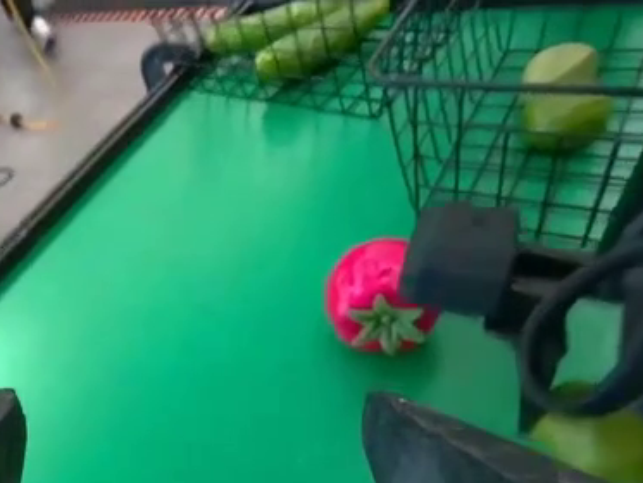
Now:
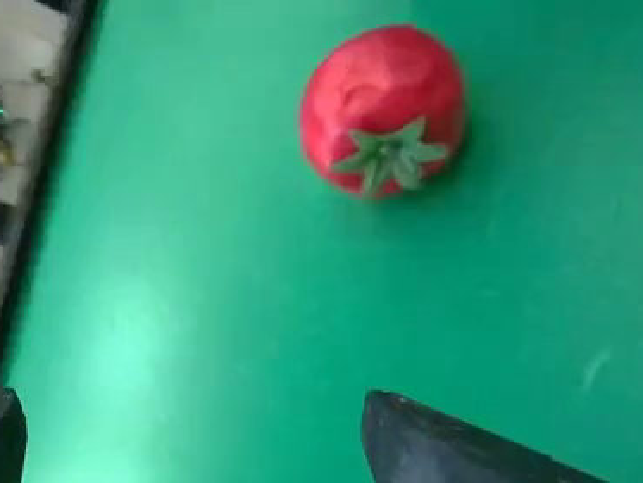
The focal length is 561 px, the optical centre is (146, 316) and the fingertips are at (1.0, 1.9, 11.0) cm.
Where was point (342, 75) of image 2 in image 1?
[379, 256]
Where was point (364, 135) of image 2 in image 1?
[382, 301]
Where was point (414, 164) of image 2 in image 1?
[397, 338]
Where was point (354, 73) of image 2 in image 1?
[388, 259]
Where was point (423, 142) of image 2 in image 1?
[413, 325]
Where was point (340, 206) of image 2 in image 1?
[323, 346]
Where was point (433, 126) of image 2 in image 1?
[424, 318]
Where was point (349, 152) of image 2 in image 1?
[365, 307]
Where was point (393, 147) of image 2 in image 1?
[391, 319]
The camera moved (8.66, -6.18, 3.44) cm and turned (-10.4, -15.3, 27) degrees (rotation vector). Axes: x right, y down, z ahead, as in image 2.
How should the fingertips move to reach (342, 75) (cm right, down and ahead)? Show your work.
Same point in image 1: (379, 256)
Lens distortion: small
Without the rotation = (379, 256) rotated by (10.4, 15.3, -27) degrees = (502, -30)
Disparity in x = 502 - 342 = 160 px
Pixels from centre = 502 - 146 = 356 px
Depth = (focal length * move right - pixels from centre * move ahead) / disparity = (561 * 8.66 - 356 * 3.44) / 160 = (4858.26 - 1224.64) / 160 = 3633.62 / 160 = 22.7 cm
Right of the camera = (x - centre x) * depth / focal length = (342 - 146) * 22.7 / 561 = 7.9 cm
Down from the camera = (y - centre y) * depth / focal length = (75 - 316) * 22.7 / 561 = -9.8 cm
From the fingertips = (right, down, depth) - fingertips = (7.9, -9.8, 22.7) - (1.0, 1.9, 11.0) = (6.9, -11.7, 11.7) cm
Would the fingertips close on that exact spot? no
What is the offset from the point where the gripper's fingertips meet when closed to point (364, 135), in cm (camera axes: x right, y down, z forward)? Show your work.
Same point in image 1: (382, 301)
Lens distortion: small
Without the rotation = (382, 301) rotated by (10.4, 15.3, -27) degrees = (527, 20)
Disparity in x = 527 - 364 = 163 px
Pixels from centre = 527 - 146 = 381 px
Depth = (focal length * move right - pixels from centre * move ahead) / disparity = (561 * 8.66 - 381 * 3.44) / 163 = (4858.26 - 1310.64) / 163 = 3547.62 / 163 = 21.8 cm
Right of the camera = (x - centre x) * depth / focal length = (364 - 146) * 21.8 / 561 = 8.5 cm
Down from the camera = (y - centre y) * depth / focal length = (135 - 316) * 21.8 / 561 = -7.0 cm
From the fingertips = (right, down, depth) - fingertips = (8.5, -7.0, 21.8) - (1.0, 1.9, 11.0) = (7.5, -8.9, 10.8) cm
Would the fingertips close on that exact spot? no
